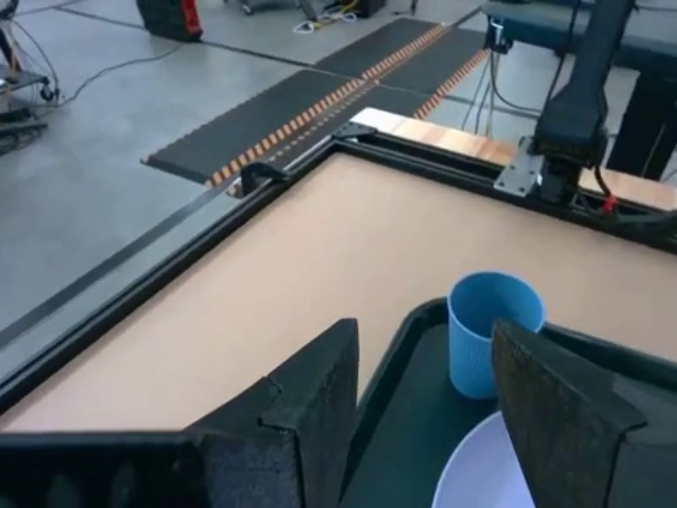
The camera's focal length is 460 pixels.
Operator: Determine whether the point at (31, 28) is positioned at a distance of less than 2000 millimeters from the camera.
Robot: No.
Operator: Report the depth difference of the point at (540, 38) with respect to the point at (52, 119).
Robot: Roughly -2176 millimeters.
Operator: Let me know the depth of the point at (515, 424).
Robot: Roughly 87 millimeters.
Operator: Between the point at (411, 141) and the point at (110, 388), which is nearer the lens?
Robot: The point at (110, 388).
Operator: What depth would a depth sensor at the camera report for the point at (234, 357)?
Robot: Roughly 518 millimeters.
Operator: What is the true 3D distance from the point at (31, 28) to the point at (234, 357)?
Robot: Roughly 5226 millimeters.
